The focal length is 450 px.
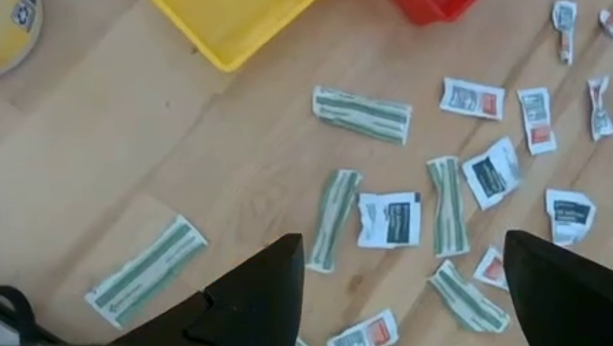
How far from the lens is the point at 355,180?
37.0 cm

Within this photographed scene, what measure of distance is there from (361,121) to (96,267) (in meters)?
0.230

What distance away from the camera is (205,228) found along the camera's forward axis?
35.5 cm

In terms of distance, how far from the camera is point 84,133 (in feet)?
1.135

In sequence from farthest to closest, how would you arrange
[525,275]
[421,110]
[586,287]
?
[421,110] → [525,275] → [586,287]

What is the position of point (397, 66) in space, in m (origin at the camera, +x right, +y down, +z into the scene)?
(0.080, -0.093, 0.383)

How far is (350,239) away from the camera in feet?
1.213

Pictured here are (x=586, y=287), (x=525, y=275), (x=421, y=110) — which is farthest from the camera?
(x=421, y=110)

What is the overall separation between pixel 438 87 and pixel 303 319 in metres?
0.231

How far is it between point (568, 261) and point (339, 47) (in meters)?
0.322

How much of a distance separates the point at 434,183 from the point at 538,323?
0.306 meters

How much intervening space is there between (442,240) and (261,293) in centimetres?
33.3

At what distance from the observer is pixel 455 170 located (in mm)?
384

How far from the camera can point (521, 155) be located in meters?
0.397

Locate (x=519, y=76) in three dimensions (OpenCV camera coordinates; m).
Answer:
(0.203, -0.092, 0.401)

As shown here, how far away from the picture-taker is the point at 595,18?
41.6cm

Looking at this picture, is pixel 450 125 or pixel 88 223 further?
pixel 450 125

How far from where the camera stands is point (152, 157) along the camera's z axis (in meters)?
0.352

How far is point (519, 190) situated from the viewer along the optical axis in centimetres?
39.6

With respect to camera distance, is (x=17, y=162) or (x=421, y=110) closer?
(x=17, y=162)

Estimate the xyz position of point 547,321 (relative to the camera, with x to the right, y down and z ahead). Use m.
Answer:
(0.047, 0.029, 0.081)

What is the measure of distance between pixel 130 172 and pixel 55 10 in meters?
0.130
